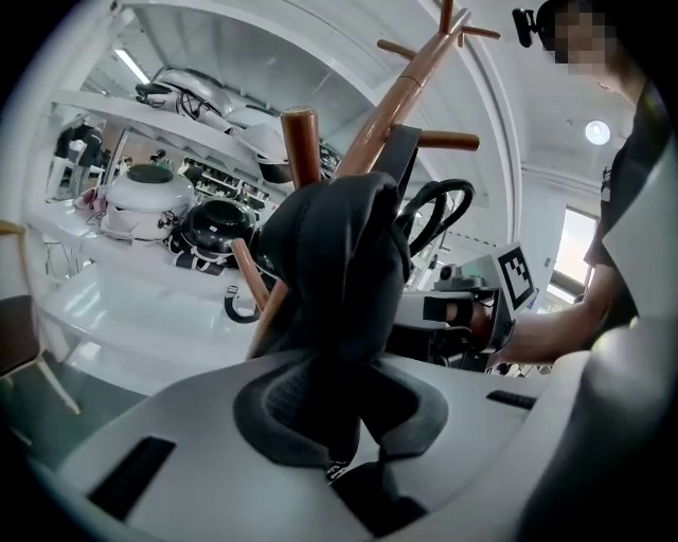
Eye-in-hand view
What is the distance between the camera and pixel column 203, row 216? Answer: The camera is separated from pixel column 203, row 216 by 47.7 centimetres.
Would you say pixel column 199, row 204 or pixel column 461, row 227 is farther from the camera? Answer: Comparing pixel column 461, row 227 and pixel column 199, row 204, the more distant object is pixel column 461, row 227.
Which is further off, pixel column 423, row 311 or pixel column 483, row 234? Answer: Comparing how far pixel column 423, row 311 and pixel column 483, row 234 are from the camera, the farther is pixel column 483, row 234.
